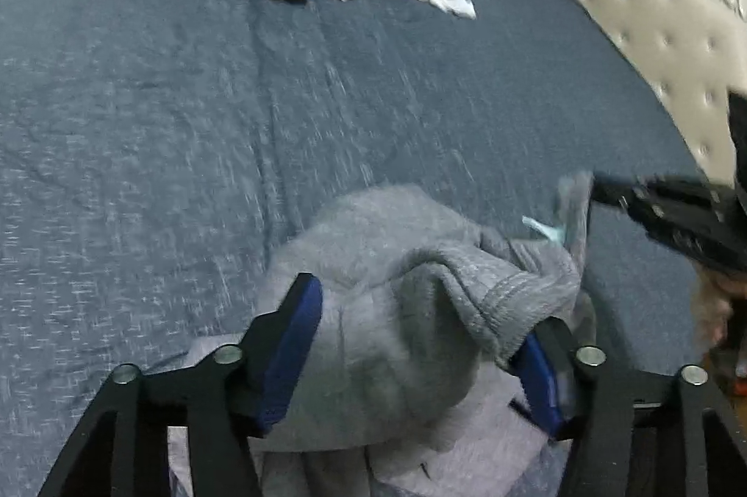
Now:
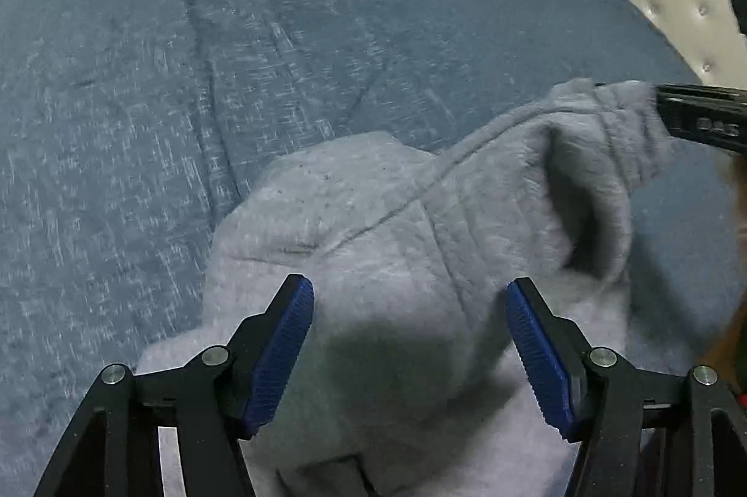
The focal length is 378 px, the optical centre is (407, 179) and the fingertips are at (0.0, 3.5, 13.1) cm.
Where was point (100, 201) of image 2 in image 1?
[162, 203]
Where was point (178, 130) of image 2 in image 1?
[239, 153]
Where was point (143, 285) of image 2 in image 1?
[197, 284]
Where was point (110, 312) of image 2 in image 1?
[163, 303]
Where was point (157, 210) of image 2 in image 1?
[217, 221]
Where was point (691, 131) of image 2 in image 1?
[664, 238]
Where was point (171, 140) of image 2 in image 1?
[232, 161]
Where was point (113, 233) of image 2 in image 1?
[173, 234]
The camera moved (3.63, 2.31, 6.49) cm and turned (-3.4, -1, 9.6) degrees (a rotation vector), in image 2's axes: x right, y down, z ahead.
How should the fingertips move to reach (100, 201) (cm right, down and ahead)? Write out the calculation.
Same point in image 1: (162, 203)
Lens distortion: too large to triangulate
Depth ≈ 22.7 cm
Right of the camera ≈ -24.5 cm
Down from the camera ≈ 1.8 cm
Offset = (right, down, depth) - fingertips = (-24.5, 1.8, 22.7) - (0.0, 3.5, 13.1) = (-24.5, -1.7, 9.6) cm
Would the fingertips close on that exact spot? no
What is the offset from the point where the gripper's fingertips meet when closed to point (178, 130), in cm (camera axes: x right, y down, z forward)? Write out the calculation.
Same point in image 1: (239, 153)
Lens distortion: too large to triangulate
Depth ≈ 28.4 cm
Right of the camera ≈ -20.0 cm
Down from the camera ≈ -4.2 cm
Offset = (right, down, depth) - fingertips = (-20.0, -4.2, 28.4) - (0.0, 3.5, 13.1) = (-20.0, -7.7, 15.3) cm
Would the fingertips close on that exact spot? no
